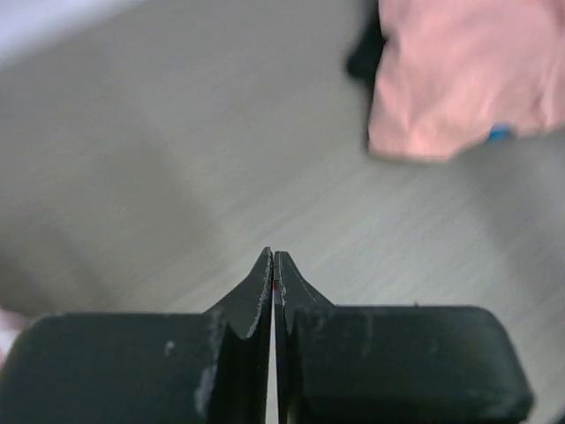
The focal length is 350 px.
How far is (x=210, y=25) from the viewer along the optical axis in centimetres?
43.2

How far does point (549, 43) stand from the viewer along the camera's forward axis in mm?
420

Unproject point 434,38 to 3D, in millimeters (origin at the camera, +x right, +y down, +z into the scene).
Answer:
(175, -202, 396)

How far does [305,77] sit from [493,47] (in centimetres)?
21.6

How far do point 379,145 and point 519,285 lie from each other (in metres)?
0.258

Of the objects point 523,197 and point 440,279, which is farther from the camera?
point 523,197

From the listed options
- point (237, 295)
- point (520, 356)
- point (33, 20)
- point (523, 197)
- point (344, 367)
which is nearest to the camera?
point (344, 367)

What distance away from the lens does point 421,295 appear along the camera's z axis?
0.421m

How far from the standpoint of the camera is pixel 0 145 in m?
0.381

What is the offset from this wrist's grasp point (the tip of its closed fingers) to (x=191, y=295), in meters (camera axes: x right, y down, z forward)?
(-0.099, 0.073, 0.237)

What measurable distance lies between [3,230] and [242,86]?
1.024ft

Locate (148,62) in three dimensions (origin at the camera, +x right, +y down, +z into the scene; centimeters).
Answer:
(-16.3, -18.3, 41.6)

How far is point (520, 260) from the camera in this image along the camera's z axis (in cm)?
44.5

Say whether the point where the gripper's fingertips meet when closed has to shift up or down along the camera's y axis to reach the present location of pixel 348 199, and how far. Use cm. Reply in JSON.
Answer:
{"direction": "up", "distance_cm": 3.6}

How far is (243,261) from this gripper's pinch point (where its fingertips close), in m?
0.256

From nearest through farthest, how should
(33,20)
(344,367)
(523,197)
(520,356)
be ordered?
(344,367), (33,20), (520,356), (523,197)

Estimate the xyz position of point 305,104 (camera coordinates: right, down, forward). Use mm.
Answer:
(28, -137, 434)

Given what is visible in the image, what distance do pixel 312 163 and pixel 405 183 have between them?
0.401 ft

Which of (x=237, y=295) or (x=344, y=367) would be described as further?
(x=237, y=295)

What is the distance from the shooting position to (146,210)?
0.392 meters

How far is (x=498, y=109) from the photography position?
0.391 metres

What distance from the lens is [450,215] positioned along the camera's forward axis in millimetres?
440

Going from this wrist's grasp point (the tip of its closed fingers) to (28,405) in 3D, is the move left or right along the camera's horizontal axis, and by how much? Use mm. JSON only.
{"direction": "left", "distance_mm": 18}

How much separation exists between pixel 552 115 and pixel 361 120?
0.230 m

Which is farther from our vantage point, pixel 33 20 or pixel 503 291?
pixel 503 291

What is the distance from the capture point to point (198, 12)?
43.2 cm

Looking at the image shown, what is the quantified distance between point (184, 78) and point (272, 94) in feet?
0.357
